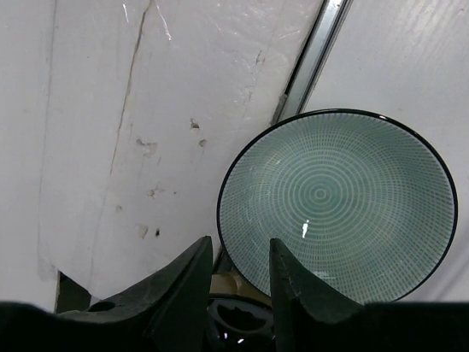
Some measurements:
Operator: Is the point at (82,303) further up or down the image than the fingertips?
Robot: The point at (82,303) is further down in the image.
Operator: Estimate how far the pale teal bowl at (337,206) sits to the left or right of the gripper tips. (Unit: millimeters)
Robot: 58 mm to the right to line up with the pale teal bowl at (337,206).
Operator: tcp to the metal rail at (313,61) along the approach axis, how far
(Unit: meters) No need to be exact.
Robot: I'd say 0.10 m.
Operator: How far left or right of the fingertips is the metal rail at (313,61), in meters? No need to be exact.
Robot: Roughly 0.04 m to the right for the metal rail at (313,61).
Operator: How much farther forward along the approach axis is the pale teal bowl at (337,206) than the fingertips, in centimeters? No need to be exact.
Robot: Something like 5 cm.
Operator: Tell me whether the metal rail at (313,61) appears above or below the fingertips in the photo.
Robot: In the photo, the metal rail at (313,61) is above the fingertips.
